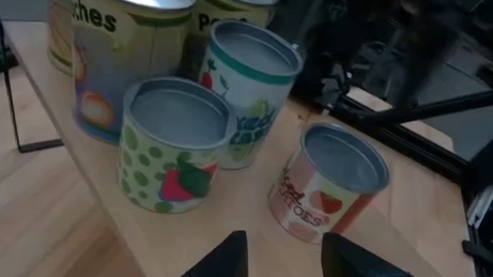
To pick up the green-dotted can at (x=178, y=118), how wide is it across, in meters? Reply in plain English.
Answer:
A gripper closing on the green-dotted can at (x=178, y=118) needs an opening of about 0.056 meters.
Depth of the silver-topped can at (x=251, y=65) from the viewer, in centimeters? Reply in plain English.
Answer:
From the viewpoint of this photo, the silver-topped can at (x=251, y=65) is 21.7 centimeters away.
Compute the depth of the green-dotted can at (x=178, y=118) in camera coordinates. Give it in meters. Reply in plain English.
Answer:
From the viewpoint of this photo, the green-dotted can at (x=178, y=118) is 0.199 meters away.
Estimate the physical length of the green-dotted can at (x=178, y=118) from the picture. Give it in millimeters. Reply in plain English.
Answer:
Based on the photo, the length of the green-dotted can at (x=178, y=118) is estimated at 83 millimeters.
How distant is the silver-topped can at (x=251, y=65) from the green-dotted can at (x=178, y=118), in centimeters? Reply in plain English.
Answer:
A straight line from the green-dotted can at (x=178, y=118) to the silver-topped can at (x=251, y=65) would be 5.9 centimeters long.
